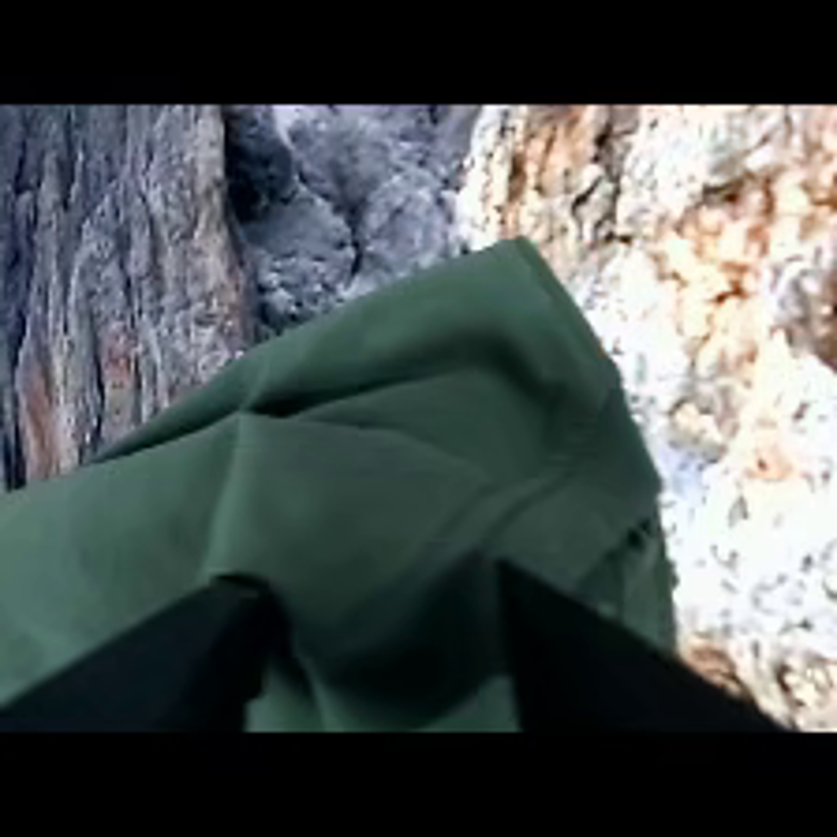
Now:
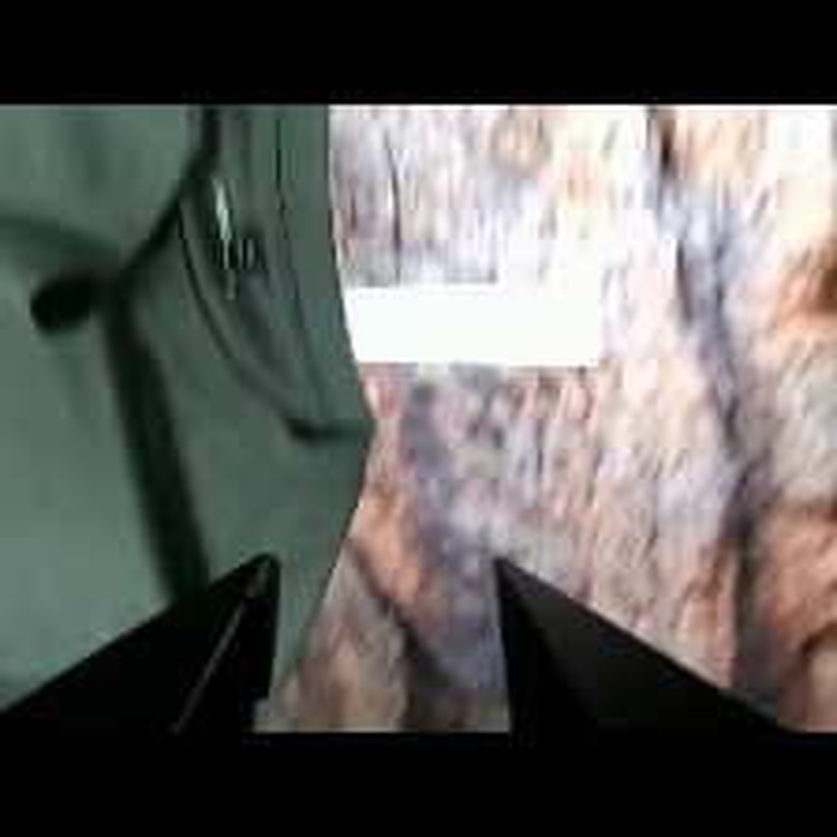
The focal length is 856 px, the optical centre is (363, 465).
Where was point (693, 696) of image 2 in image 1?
on the gripper
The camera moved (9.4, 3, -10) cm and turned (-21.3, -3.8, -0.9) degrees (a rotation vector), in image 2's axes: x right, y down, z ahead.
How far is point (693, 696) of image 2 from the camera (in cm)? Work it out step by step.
Match in image 1: it moves with the camera, so can't triangulate
Depth by eye ≈ 14.7 cm
